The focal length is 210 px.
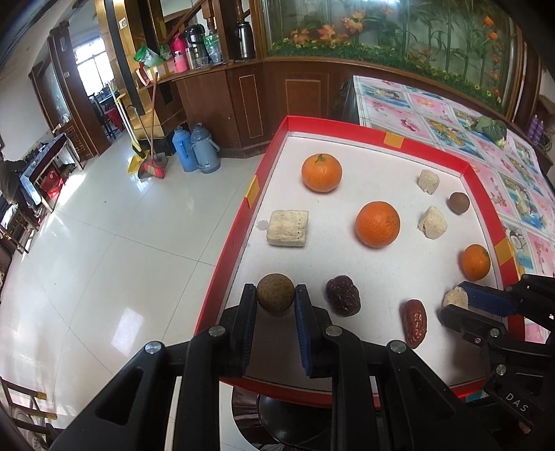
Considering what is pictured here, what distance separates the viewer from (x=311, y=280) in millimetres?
138

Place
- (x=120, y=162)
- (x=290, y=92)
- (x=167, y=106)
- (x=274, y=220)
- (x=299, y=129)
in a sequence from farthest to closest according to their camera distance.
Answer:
1. (x=120, y=162)
2. (x=167, y=106)
3. (x=290, y=92)
4. (x=299, y=129)
5. (x=274, y=220)

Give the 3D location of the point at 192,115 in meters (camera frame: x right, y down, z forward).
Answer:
(-0.610, -0.885, 1.319)

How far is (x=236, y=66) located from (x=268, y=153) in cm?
127.7

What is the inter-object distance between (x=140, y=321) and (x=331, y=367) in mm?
1164

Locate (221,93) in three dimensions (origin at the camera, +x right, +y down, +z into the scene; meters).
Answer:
(-0.348, -0.913, 1.130)

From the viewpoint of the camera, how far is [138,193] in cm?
149.7

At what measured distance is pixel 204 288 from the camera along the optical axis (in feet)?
3.228

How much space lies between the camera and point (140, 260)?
1108 millimetres

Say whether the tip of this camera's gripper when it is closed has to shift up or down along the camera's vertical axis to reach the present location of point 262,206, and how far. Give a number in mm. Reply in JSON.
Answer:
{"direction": "up", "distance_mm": 58}

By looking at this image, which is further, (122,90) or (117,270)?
(122,90)

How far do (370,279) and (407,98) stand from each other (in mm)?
549

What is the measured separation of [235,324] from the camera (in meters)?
0.084

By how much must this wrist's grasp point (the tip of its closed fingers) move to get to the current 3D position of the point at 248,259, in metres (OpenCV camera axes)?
(-0.018, -0.017, 0.019)

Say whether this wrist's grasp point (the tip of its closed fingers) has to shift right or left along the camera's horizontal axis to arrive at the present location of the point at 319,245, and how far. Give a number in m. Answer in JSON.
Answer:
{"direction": "right", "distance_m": 0.033}

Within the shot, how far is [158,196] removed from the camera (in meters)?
1.428

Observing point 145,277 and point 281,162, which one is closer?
point 281,162

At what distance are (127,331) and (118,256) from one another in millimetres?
528

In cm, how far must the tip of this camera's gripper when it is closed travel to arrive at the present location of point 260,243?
4.0

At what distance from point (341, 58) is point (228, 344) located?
4.690 ft

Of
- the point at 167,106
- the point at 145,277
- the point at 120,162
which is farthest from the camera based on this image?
the point at 120,162

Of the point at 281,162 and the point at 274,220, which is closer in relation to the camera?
the point at 274,220

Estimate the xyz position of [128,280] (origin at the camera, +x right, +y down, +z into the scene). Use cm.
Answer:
(-86.5, 27.0, 103.1)

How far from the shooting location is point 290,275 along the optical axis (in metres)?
0.141

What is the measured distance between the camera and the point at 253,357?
0.111 m

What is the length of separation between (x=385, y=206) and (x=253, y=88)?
1.401 meters

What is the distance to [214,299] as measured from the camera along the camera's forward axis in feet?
0.377
